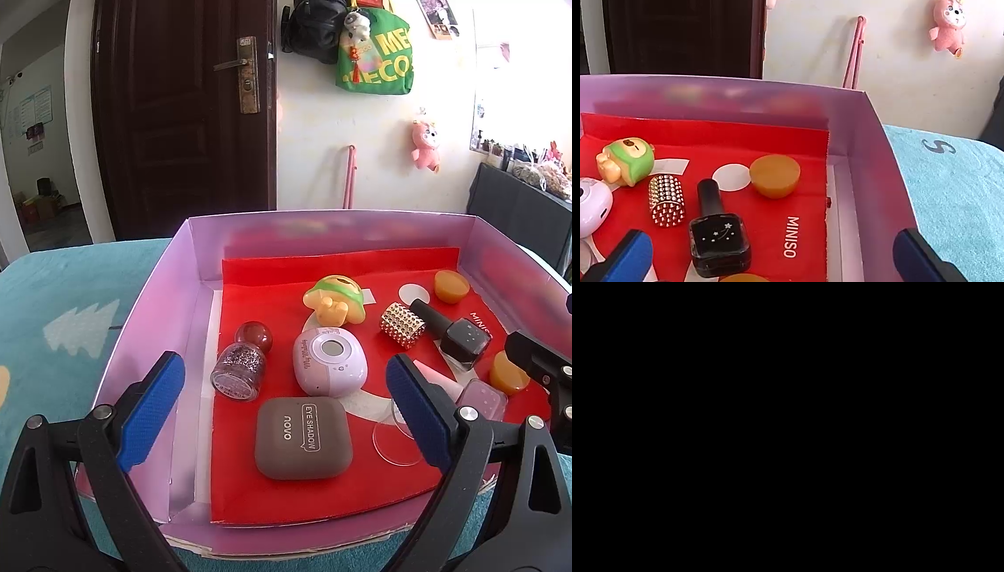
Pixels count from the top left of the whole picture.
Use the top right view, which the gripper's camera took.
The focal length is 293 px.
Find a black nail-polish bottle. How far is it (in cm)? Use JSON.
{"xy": [718, 236], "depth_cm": 15.7}
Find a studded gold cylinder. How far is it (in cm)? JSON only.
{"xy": [667, 199], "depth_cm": 18.2}
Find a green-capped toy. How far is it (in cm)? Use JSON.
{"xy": [627, 160], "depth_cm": 19.8}
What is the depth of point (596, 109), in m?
0.261
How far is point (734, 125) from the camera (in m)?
0.245
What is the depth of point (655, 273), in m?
0.148
